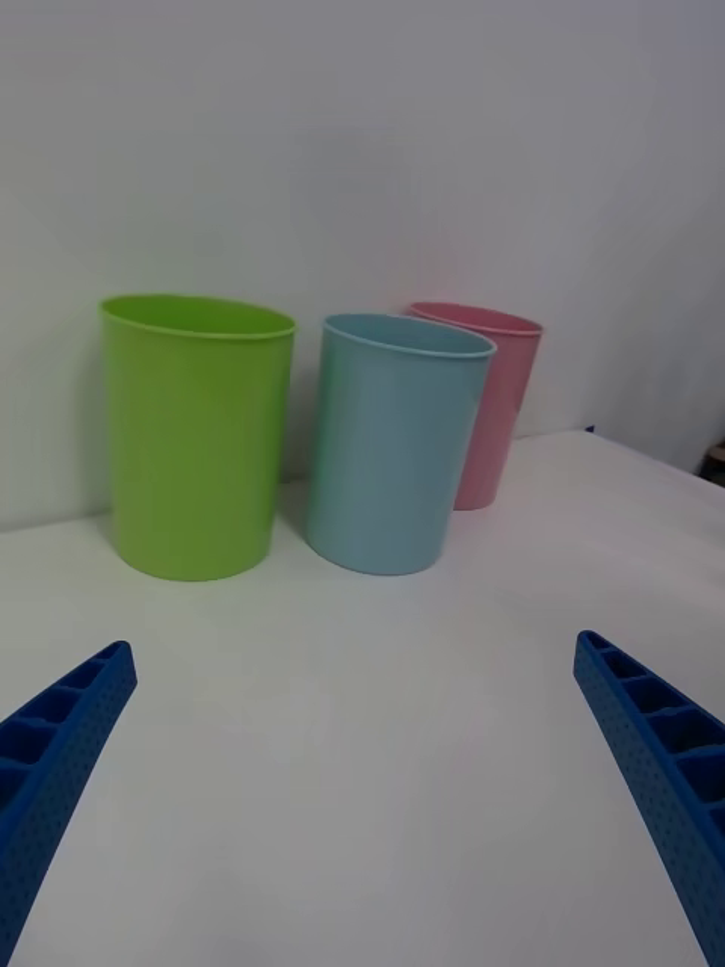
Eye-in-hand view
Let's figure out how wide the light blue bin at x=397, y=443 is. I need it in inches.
About 5.3 in across.
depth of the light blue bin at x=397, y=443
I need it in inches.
I'd estimate 19.4 in.
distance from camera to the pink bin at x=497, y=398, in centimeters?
Close to 63.3 cm.
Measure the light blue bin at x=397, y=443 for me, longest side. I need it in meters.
It's about 0.257 m long.
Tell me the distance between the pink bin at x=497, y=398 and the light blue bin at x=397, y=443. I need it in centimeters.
Just about 19.0 cm.
